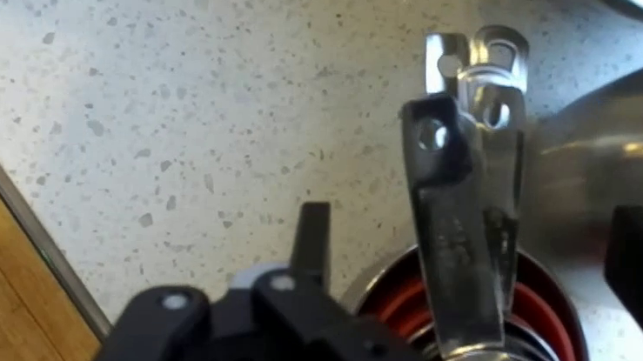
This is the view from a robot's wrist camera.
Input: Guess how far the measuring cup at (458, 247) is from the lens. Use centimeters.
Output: approximately 16 centimeters
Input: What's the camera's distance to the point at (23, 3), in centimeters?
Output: approximately 24 centimeters
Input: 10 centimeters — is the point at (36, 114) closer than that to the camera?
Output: nope
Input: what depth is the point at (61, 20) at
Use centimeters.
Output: approximately 24 centimeters
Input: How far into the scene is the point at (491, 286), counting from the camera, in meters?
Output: approximately 0.17 meters
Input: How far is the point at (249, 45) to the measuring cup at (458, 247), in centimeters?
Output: approximately 12 centimeters
